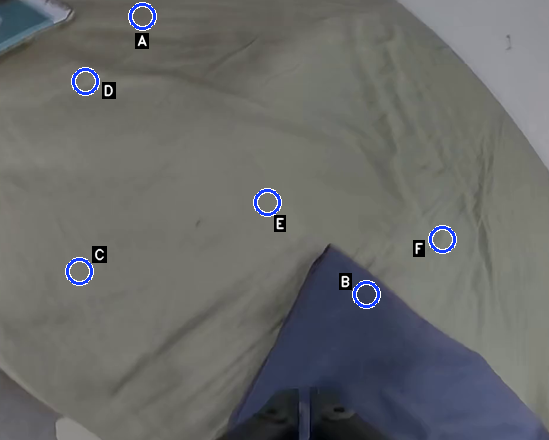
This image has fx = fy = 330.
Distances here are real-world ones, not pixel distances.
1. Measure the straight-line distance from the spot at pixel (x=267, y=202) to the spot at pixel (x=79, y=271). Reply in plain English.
The vector from the spot at pixel (x=267, y=202) to the spot at pixel (x=79, y=271) has a length of 128 mm.
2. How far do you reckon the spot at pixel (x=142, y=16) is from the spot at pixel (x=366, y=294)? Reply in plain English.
The direct distance between the spot at pixel (x=142, y=16) and the spot at pixel (x=366, y=294) works out to 317 mm.
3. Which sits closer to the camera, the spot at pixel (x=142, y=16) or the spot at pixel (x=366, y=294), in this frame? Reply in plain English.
In the comparison between the spot at pixel (x=142, y=16) and the spot at pixel (x=366, y=294), the closer to the camera is the spot at pixel (x=366, y=294).
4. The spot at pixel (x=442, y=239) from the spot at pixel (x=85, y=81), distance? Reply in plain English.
The 3D distance between the spot at pixel (x=442, y=239) and the spot at pixel (x=85, y=81) comes to 353 mm.
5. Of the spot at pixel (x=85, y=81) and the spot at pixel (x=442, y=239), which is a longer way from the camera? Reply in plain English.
From the camera's viewpoint, the farther of the spot at pixel (x=85, y=81) and the spot at pixel (x=442, y=239) is the spot at pixel (x=442, y=239).
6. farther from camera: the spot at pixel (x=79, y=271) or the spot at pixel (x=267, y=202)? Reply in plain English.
Of the spot at pixel (x=79, y=271) and the spot at pixel (x=267, y=202), the camera is farther from the spot at pixel (x=267, y=202).
